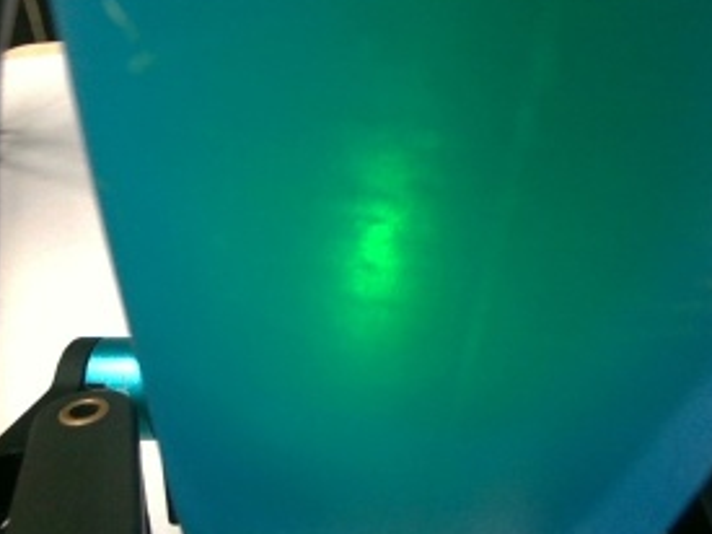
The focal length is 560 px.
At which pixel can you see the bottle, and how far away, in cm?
(441, 244), 4.5 cm

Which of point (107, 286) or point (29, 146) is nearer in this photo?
point (107, 286)

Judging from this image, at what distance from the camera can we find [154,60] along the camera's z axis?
40 millimetres

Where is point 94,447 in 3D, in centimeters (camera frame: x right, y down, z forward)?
(-3.2, 2.2, 6.6)

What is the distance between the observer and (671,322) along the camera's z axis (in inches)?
1.98

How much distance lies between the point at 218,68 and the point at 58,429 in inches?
2.10

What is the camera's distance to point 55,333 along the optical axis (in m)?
0.212

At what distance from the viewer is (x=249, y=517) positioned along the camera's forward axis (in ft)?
0.220

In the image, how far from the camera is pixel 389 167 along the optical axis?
0.137 ft

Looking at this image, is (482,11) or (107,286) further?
(107,286)

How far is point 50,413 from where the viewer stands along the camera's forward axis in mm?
71

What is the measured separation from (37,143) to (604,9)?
0.351 metres

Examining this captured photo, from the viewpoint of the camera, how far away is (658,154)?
0.042 meters

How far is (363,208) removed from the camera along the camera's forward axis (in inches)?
1.71

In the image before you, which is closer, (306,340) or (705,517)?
(306,340)

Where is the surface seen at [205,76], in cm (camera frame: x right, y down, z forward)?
(-1.1, -1.4, 3.9)
